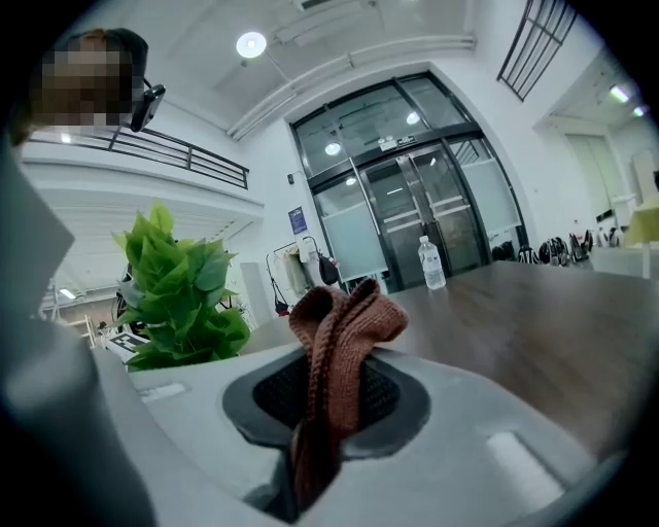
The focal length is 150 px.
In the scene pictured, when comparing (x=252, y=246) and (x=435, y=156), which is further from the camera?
(x=252, y=246)

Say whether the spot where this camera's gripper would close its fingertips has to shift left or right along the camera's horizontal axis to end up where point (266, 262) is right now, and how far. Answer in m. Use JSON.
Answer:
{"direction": "left", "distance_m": 1.275}

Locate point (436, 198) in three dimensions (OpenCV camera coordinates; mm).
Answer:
(1700, -1068, 2129)

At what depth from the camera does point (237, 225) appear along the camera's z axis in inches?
121.96

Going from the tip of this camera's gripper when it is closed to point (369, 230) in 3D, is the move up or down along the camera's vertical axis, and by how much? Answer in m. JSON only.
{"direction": "up", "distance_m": 0.639}

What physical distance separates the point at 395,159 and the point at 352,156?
0.763 metres

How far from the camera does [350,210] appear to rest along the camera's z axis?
8.819ft

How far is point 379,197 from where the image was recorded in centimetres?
247.3

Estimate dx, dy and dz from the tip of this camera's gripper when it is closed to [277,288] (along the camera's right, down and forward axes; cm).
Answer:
(-96.2, 39.6, 261.8)

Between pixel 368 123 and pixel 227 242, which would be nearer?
pixel 368 123

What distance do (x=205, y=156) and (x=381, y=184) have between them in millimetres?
3241

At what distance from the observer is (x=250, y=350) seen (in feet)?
1.608

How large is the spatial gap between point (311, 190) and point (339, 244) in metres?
1.181

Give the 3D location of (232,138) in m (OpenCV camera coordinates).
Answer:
(-2.383, -3.040, 2.772)

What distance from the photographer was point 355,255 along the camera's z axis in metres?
2.730

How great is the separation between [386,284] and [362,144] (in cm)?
265.0

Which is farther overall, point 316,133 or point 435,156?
point 316,133

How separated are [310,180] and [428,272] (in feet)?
9.548

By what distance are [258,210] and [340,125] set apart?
8.100 feet

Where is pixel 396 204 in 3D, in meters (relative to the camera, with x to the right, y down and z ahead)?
(1.098, -0.995, 2.384)

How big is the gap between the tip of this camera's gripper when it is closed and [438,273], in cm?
55.4

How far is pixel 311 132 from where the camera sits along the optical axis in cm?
284.6

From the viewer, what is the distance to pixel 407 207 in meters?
2.330

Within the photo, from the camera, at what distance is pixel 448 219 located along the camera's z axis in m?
2.094

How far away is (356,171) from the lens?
97.86 inches
